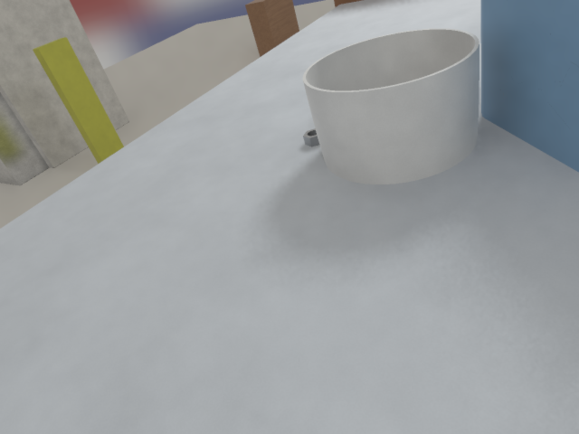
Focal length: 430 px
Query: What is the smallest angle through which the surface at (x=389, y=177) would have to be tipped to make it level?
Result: Approximately 87°
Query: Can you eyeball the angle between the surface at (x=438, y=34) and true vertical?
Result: Approximately 0°
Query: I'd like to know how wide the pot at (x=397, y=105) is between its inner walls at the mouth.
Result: Approximately 0.112 meters
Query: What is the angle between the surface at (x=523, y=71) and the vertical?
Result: Approximately 0°
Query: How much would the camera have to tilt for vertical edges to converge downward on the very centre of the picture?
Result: Approximately 57°
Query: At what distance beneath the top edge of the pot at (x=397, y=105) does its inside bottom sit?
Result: Approximately 0.060 meters
